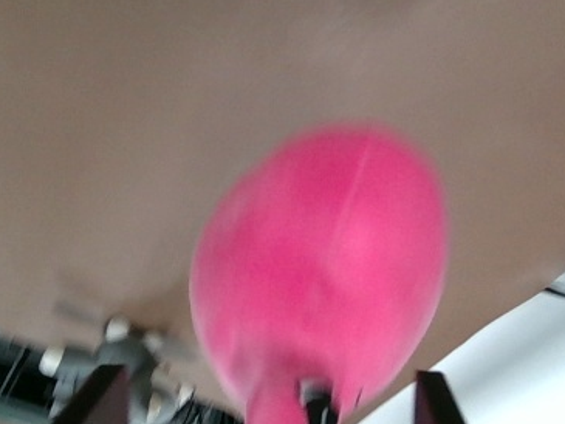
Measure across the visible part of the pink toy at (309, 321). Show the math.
Actual size ≈ 12.3 cm
Edge pixels: (200, 241), (390, 380)
Apparent size = √((390 - 200)² + (380 - 241)²) = 235 px
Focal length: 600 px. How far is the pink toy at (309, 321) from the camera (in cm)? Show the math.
Distance = focal length · actual size / apparent size = 600 · 12.3 / 235 = 31.4 cm
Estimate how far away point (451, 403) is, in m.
0.136
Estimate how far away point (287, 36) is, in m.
0.622
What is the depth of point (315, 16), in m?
0.599
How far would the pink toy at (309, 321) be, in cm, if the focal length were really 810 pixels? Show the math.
Distance = focal length · actual size / apparent size = 810 · 12.3 / 235 = 42.4 cm
